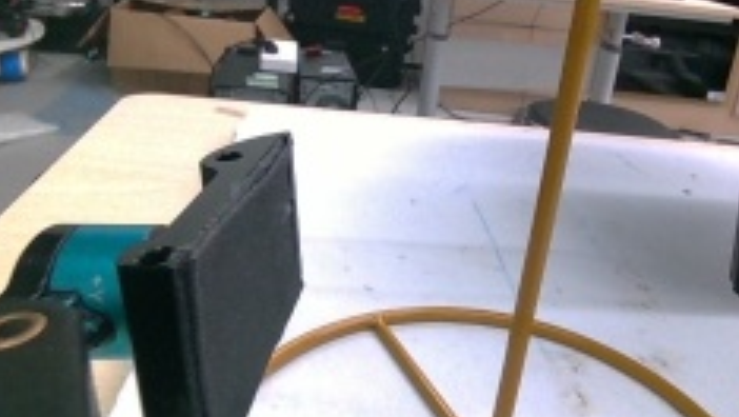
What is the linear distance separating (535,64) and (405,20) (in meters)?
0.680

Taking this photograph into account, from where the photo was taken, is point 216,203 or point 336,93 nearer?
point 216,203

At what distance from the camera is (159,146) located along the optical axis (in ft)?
1.472

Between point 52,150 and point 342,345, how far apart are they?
6.854 ft

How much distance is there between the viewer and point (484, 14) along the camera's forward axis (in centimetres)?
268.2

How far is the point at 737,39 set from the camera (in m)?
2.780

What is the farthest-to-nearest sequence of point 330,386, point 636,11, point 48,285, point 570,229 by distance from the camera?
point 636,11 → point 570,229 → point 330,386 → point 48,285

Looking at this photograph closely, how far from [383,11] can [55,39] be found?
1.471 m

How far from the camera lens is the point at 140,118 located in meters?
0.496

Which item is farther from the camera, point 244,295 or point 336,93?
point 336,93

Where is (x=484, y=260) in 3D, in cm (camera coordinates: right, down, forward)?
(5.4, 2.4, 31.8)

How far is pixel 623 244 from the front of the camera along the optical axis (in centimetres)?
34.2

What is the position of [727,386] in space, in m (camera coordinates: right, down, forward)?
(0.130, 0.065, 0.241)

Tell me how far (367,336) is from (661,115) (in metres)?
3.002

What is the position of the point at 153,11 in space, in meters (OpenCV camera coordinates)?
(-0.832, -0.771, 2.723)

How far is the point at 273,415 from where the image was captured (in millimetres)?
216

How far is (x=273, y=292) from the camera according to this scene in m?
0.098

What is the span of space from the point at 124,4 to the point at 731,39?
251.2 cm

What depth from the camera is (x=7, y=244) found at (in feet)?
1.088

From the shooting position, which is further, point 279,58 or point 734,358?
point 279,58

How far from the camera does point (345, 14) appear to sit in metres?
2.679

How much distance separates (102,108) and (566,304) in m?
2.445

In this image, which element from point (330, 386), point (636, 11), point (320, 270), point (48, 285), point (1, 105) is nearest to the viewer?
point (48, 285)
